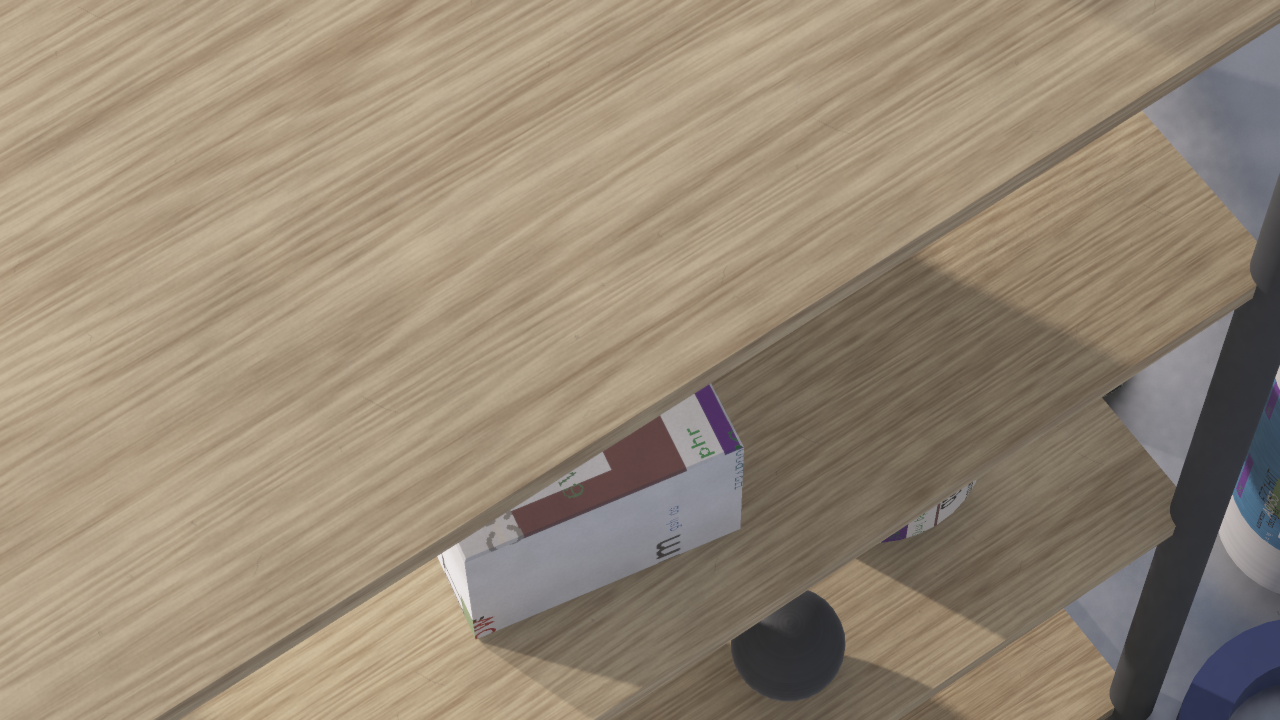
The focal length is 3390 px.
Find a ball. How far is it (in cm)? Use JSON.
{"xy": [792, 650], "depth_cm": 115.8}
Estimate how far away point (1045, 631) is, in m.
1.402
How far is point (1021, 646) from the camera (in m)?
1.399
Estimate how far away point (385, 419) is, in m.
0.823
